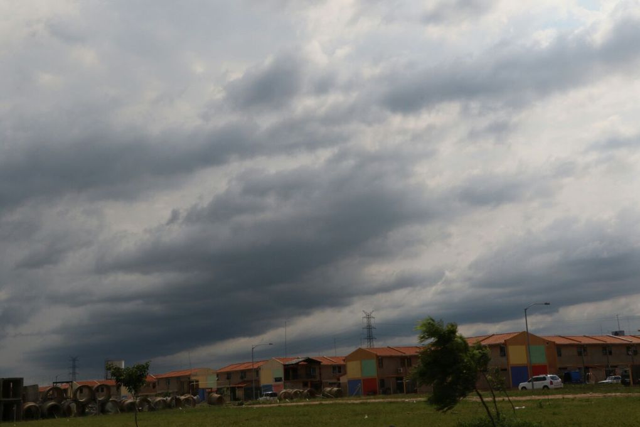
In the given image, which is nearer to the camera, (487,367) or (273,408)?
(487,367)

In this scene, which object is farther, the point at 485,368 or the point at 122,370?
the point at 122,370

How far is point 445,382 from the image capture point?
29.1 m

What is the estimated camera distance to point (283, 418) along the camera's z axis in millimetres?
51750

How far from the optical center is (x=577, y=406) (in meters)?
48.0

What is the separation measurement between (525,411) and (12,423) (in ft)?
200

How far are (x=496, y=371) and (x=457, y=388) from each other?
837 cm

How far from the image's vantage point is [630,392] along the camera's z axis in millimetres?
63906

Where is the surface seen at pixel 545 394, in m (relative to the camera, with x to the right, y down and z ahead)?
(23.56, 18.84, 67.62)

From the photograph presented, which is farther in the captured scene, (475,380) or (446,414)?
(446,414)

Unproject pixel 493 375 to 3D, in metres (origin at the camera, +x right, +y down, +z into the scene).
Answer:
(9.39, 8.74, 35.03)

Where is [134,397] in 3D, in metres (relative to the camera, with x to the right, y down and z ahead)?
(-13.03, 12.90, 45.50)

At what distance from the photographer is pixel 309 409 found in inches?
2559

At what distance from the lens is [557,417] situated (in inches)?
1569

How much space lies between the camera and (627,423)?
111 ft

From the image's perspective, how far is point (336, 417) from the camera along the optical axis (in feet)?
162

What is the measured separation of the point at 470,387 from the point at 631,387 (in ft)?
174

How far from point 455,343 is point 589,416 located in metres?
16.2

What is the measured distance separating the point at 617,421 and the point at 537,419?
515cm

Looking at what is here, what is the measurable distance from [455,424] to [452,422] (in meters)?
2.37

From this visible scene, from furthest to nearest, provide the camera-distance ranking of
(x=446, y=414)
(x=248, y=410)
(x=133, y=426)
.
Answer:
(x=248, y=410), (x=133, y=426), (x=446, y=414)

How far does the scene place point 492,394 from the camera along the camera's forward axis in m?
32.9

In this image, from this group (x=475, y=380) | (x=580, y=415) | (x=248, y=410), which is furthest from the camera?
(x=248, y=410)
